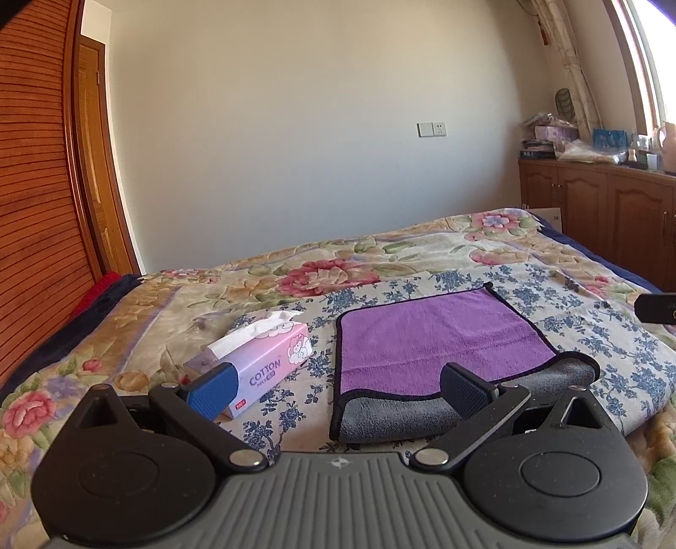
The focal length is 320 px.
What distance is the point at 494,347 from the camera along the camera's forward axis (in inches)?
14.95

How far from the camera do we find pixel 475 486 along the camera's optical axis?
0.049 metres

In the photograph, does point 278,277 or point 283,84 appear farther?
point 283,84

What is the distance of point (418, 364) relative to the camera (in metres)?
0.383

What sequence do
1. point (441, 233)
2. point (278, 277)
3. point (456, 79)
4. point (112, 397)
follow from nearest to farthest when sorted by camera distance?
point (112, 397) < point (278, 277) < point (441, 233) < point (456, 79)

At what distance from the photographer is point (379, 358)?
1.345ft

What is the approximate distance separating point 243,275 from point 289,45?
4.665 ft

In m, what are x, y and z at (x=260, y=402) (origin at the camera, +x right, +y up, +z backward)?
(-0.101, -0.136, -0.366)

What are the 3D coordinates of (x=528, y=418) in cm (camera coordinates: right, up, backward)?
(6.0, -4.0, -8.2)

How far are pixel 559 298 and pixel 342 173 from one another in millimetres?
1446

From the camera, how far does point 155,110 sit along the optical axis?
142.6 cm

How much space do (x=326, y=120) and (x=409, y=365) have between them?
5.202ft

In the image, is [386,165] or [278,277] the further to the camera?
[386,165]

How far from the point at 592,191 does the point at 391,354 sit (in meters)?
1.442

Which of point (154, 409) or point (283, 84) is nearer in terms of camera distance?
point (154, 409)

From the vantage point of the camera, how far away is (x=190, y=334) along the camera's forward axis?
24.31 inches

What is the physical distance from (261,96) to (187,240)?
0.970 m

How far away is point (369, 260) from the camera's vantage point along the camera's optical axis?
90.3 centimetres

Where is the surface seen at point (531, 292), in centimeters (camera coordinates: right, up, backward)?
(35.7, 0.1, -51.4)

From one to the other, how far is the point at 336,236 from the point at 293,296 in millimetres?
1131

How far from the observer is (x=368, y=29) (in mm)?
1348

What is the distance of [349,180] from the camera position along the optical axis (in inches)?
67.09

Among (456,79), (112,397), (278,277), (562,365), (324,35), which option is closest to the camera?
(112,397)
